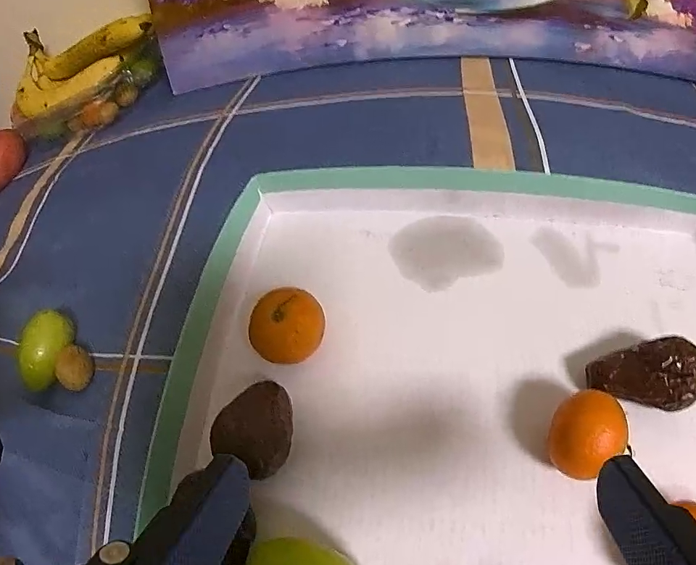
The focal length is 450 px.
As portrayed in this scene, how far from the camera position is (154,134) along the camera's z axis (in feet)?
1.207

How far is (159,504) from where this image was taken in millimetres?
161

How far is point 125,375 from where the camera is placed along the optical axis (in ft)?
0.745

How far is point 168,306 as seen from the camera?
0.248 m

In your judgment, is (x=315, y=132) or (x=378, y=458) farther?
(x=315, y=132)

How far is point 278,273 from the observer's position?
24.1cm

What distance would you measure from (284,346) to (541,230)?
0.486ft

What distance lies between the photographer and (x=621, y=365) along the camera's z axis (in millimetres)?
156

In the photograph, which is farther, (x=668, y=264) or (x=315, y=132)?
(x=315, y=132)

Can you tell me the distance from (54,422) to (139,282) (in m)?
0.104

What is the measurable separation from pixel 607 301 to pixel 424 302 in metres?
0.093

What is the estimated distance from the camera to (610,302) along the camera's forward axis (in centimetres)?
19.3

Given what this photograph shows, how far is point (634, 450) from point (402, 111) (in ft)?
0.865

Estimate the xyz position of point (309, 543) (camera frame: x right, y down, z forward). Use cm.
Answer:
(-1.7, 9.2, 13.9)

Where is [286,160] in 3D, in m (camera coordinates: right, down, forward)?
(-0.043, -0.083, 0.295)

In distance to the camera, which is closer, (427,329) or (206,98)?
(427,329)

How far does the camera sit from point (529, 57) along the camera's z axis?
0.338 m

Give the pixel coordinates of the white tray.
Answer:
(183, 360)
